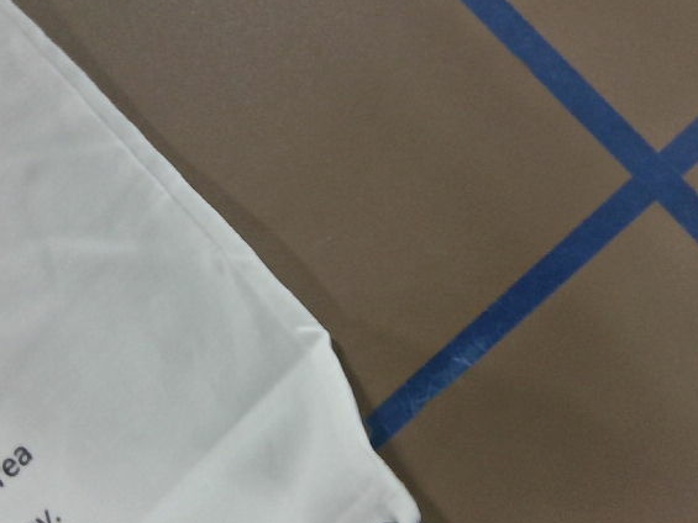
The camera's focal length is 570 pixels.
sensor-to-surface at [661, 342] distance	174mm
the surface at [52, 153] z-depth	197mm
the surface at [515, 223] depth estimate	179mm
the surface at [630, 177] camera distance	174mm
camera range to the surface at [239, 482]	188mm
